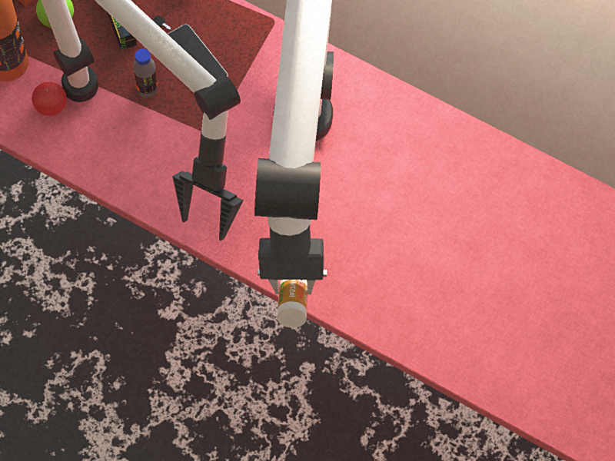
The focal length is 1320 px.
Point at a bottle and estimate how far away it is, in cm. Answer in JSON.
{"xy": [292, 303], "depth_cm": 224.6}
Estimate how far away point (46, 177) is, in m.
3.482
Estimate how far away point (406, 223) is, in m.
2.626
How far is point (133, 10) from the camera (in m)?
2.287
